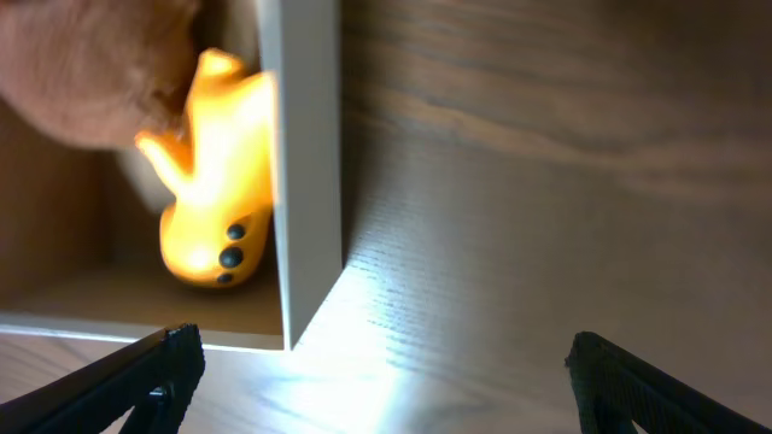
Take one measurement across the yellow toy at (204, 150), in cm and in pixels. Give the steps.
Real span ~ 13.0 cm
Endpoints: (200, 284), (208, 49)
Span in pixels = sqrt((208 - 200)**2 + (284 - 49)**2) = 235 px
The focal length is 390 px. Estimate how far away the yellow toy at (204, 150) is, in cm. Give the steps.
Depth = focal length * real span / span in pixels = 390 * 13.0 / 235 = 21.6 cm
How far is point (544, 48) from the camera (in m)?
0.228
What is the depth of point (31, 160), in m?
0.241
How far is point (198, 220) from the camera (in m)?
0.214
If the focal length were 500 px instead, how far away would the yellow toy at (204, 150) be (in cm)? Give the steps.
Depth = focal length * real span / span in pixels = 500 * 13.0 / 235 = 27.7 cm
